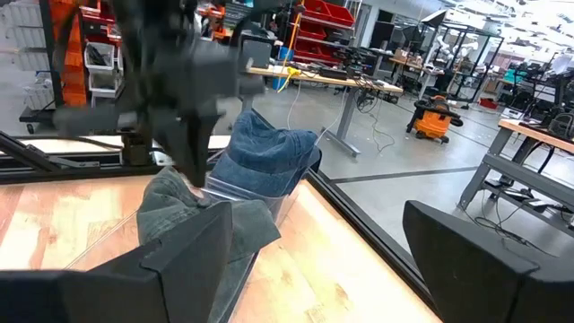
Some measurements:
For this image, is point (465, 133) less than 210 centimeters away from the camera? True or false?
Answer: False
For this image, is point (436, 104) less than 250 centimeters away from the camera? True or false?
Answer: False
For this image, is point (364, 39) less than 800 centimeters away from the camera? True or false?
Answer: True
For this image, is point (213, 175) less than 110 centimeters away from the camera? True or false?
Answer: True
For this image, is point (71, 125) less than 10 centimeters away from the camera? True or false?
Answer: False
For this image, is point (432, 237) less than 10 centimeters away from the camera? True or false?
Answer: True
